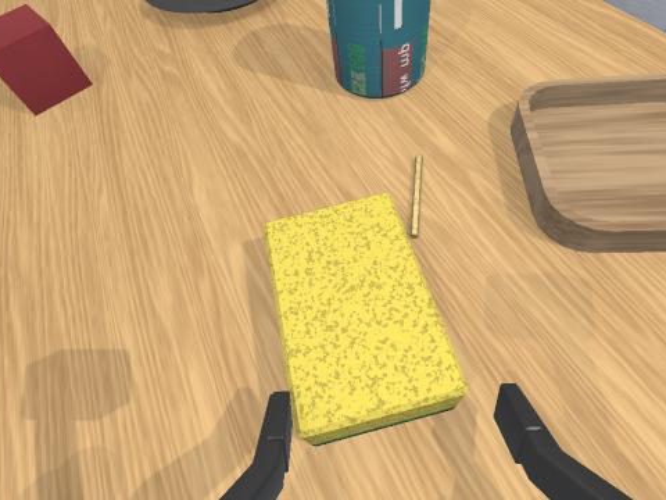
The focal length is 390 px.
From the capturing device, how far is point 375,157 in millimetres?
248

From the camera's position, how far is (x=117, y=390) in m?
0.187

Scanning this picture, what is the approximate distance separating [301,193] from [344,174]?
3.0 centimetres

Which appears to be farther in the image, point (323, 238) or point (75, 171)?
point (75, 171)

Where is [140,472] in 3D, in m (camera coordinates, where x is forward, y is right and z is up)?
(0.166, -0.081, -0.094)

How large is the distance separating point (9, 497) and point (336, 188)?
0.212m

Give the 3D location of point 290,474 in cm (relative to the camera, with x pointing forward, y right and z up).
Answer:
(15.9, -1.7, -9.1)

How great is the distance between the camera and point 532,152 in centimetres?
21.0

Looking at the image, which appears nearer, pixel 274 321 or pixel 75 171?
pixel 274 321

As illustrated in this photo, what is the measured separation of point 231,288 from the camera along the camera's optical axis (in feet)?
0.687

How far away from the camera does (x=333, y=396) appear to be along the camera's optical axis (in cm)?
14.3

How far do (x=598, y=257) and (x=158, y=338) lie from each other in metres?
0.224

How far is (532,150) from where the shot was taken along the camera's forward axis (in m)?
0.210

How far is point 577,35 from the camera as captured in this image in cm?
29.0

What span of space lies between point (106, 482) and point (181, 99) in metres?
0.257

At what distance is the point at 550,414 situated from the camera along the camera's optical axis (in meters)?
0.160

